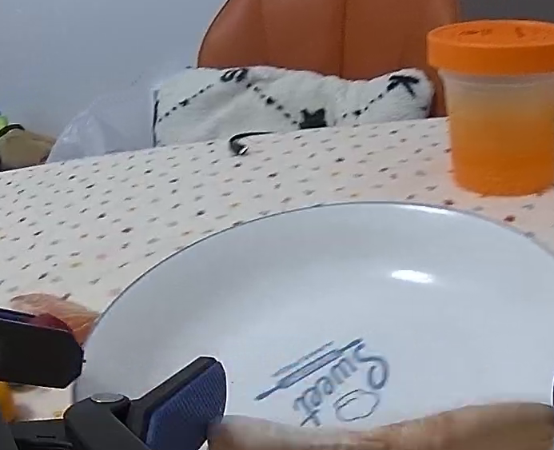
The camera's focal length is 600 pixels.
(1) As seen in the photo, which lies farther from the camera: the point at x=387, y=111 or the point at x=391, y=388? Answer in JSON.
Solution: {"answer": "point at x=387, y=111"}
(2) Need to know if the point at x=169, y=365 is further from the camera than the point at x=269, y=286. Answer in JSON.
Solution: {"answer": false}
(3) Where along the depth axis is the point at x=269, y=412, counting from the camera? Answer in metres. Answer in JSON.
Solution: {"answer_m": 0.236}
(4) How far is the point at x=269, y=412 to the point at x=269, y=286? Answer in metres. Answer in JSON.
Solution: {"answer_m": 0.080}
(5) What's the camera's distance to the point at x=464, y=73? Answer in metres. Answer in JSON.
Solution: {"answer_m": 0.350}
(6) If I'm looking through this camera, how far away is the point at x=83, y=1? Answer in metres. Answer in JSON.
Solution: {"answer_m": 1.743}
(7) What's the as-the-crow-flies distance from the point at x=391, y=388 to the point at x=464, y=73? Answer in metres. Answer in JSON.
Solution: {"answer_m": 0.211}
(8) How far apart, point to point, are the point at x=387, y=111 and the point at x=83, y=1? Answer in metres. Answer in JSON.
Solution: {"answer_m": 1.333}
